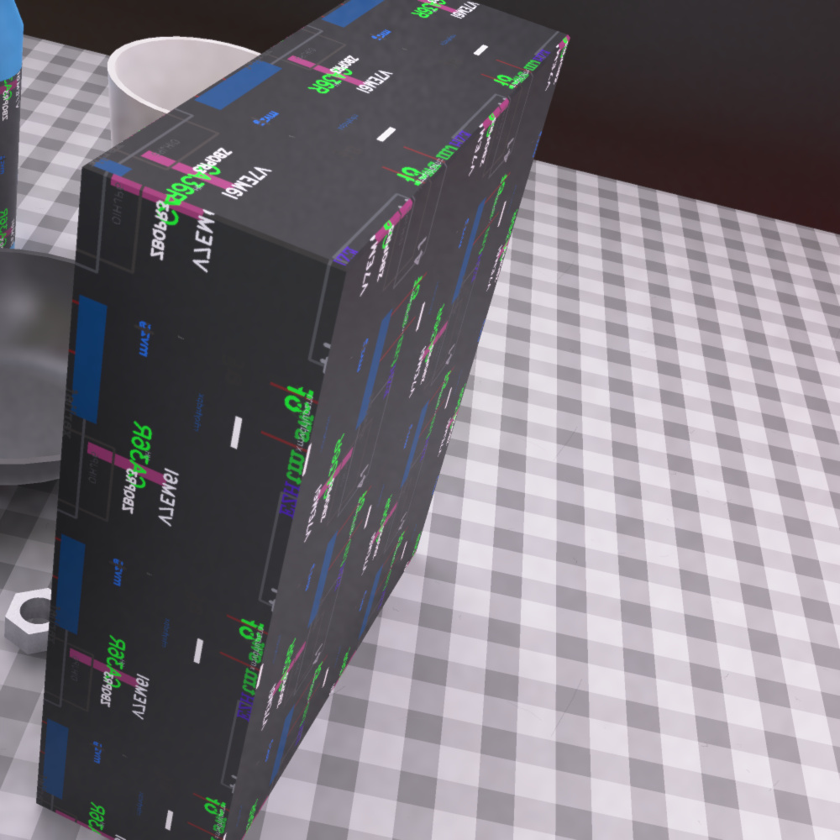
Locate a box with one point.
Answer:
(269, 394)

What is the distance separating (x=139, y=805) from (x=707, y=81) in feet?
2.267

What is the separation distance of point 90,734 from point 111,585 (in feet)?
0.198

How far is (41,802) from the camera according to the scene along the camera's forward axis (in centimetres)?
39.5

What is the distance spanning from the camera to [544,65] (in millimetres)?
373

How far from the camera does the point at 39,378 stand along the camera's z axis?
551mm

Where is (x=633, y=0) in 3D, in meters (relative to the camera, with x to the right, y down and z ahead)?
(0.143, -0.282, 0.878)

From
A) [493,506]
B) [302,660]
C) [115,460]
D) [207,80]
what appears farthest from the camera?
[207,80]

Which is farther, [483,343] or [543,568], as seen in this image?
[483,343]

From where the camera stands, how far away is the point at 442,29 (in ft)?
1.227

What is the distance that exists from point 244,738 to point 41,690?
0.116m

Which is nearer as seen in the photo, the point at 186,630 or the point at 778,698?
the point at 186,630

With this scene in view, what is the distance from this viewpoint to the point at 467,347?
1.448 feet

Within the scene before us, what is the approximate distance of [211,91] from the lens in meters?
0.309

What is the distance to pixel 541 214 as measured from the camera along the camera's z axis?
782mm

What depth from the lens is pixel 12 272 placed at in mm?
561

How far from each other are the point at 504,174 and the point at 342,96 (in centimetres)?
7.3

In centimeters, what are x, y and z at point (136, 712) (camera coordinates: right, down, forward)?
(-7.7, 8.0, 35.5)
